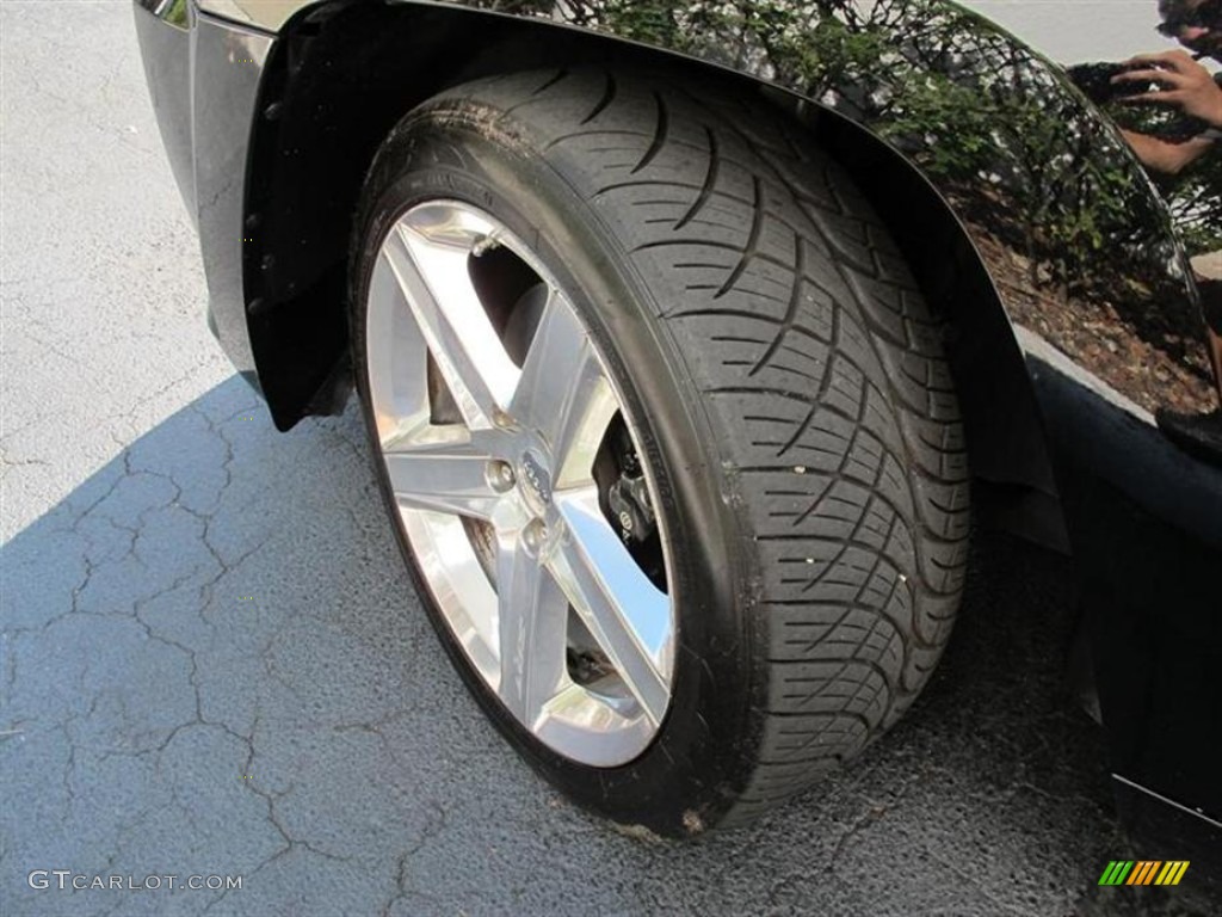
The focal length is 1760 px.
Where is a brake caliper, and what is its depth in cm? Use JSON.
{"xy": [631, 499], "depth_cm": 175.8}
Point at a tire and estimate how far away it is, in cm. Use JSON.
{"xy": [707, 418], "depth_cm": 152.3}
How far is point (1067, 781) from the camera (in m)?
1.965
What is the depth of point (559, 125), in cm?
161.4
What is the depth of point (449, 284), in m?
1.855
